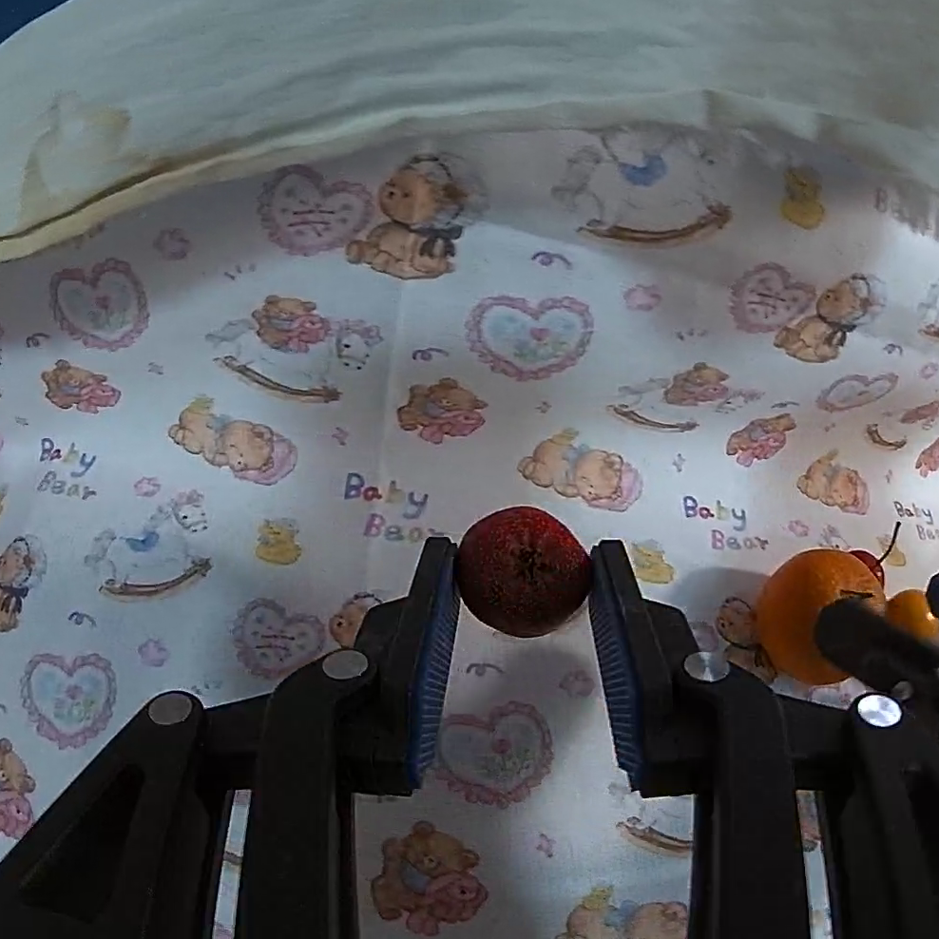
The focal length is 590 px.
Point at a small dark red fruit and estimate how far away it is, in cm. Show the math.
Pixel: (522, 569)
Opposite edges: (474, 525), (568, 619)
Apparent size = √((568 − 474)² + (619 − 525)²) = 133 px
True size ≈ 2.7 cm
Distance from the camera = focal length × true size ÷ apparent size = 590 × 2.7 ÷ 133 = 12.0 cm
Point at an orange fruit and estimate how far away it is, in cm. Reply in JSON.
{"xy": [807, 583], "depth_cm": 17.1}
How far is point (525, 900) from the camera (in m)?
0.116
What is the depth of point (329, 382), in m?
0.183
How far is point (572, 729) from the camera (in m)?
0.157
